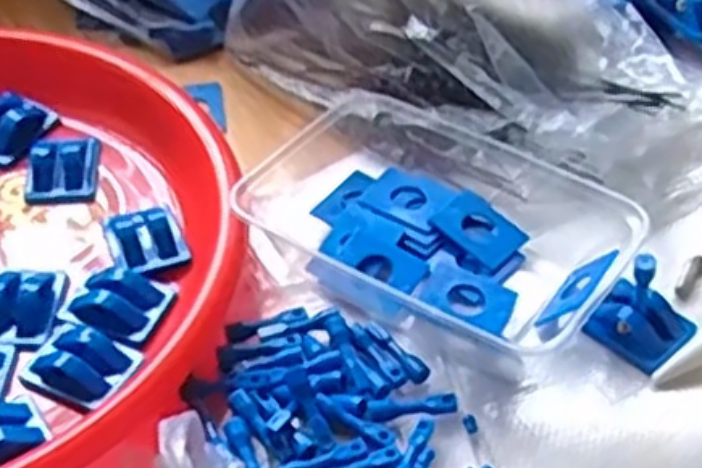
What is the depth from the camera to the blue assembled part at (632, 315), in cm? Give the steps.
Edges: (654, 257), (587, 337)
Real span across the view ≈ 4.5 cm
Apparent span = √((654 - 587)² + (337 - 257)²) = 104 px
Focal length ≈ 1030 px
Depth = focal length · real span / apparent span = 1030 · 4.5 / 104 = 44.6 cm
